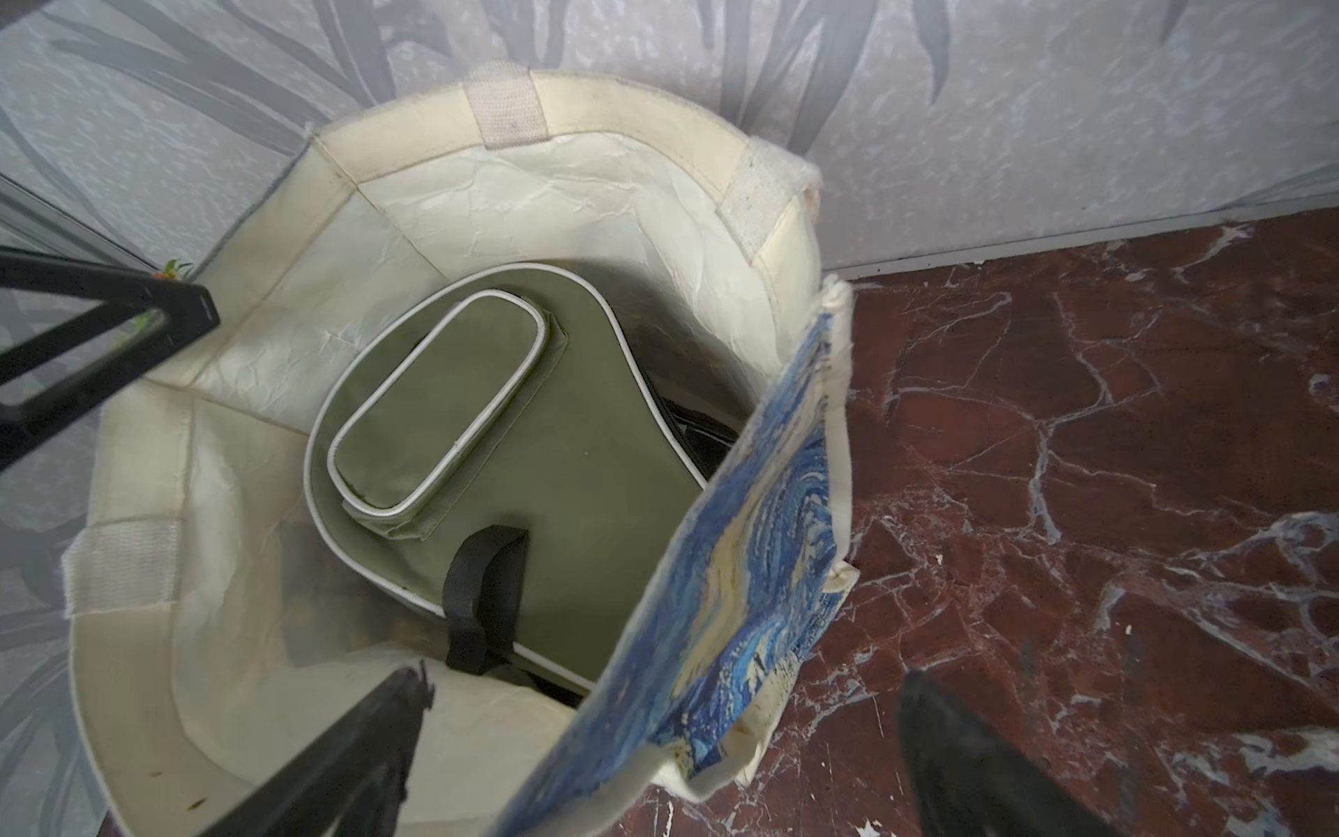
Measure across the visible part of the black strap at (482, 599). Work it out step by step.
Physical size ≈ 3.6 cm
Edges: (442, 594), (520, 604)
Size in the image = sqrt((520 - 442)^2 + (604 - 594)^2) = 79 px
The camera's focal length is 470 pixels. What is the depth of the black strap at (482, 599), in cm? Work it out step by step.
Distance from the camera = focal length * physical size / size in the image = 470 * 3.6 / 79 = 21.4 cm
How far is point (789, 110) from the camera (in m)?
0.35
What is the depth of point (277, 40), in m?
0.34
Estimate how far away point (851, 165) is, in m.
0.38
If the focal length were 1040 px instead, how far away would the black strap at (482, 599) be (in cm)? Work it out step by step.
Distance from the camera = focal length * physical size / size in the image = 1040 * 3.6 / 79 = 47.4 cm
